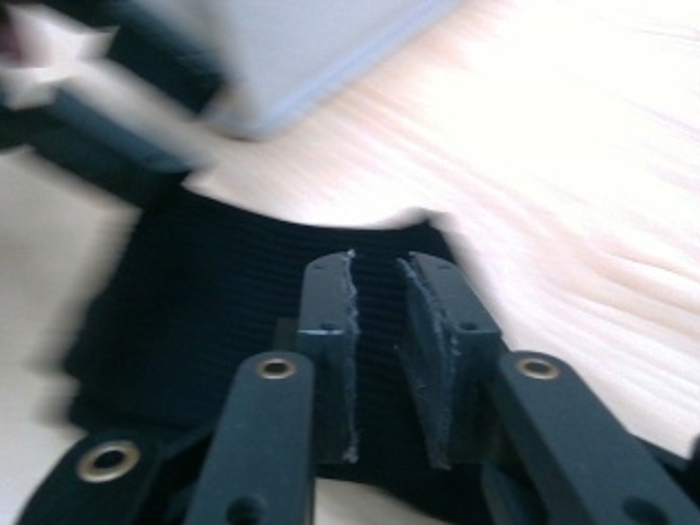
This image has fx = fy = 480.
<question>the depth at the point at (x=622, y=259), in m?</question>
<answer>0.170 m.</answer>
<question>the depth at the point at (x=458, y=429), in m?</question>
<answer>0.080 m.</answer>
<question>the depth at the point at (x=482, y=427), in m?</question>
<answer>0.078 m.</answer>
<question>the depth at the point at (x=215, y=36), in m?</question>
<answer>0.188 m.</answer>
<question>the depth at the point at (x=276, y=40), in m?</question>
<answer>0.207 m.</answer>
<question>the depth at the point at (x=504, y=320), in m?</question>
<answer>0.159 m.</answer>
